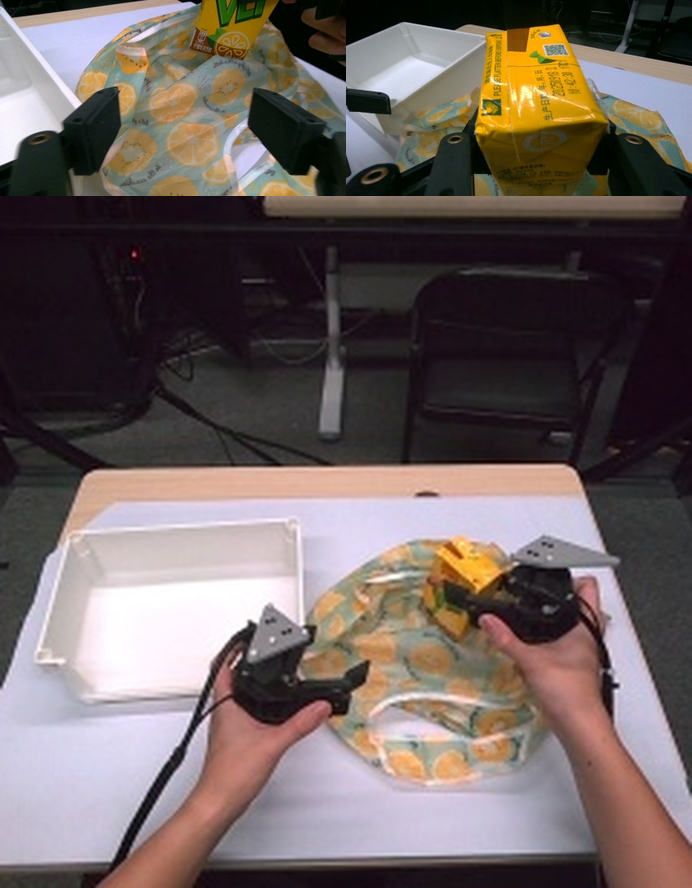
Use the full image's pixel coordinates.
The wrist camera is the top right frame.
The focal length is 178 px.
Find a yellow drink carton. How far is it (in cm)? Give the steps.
Position in the image: (538, 118)
Edge pixels: (479, 110), (600, 110)
Size in the image = 600 − 479 = 121 px
Actual size ≈ 4.4 cm
Depth = focal length × actual size ÷ size in the image = 178 × 4.4 ÷ 121 = 6.5 cm
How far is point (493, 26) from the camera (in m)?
1.574
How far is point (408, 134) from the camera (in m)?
0.235
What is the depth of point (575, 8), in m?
1.729
